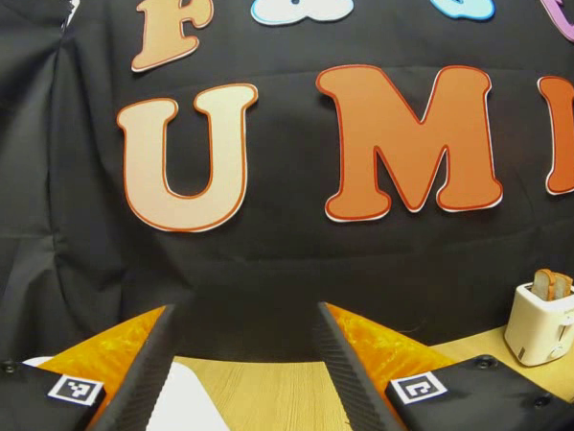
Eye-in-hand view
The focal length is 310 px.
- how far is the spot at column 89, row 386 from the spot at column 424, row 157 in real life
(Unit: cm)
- 59.1 cm.
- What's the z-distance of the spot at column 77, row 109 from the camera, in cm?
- 67.3 cm.
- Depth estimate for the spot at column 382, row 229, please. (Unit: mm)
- 565 mm.
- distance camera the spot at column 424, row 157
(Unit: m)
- 0.531 m.
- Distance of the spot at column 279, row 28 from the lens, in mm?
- 554 mm.
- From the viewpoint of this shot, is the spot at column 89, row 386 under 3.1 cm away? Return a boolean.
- False
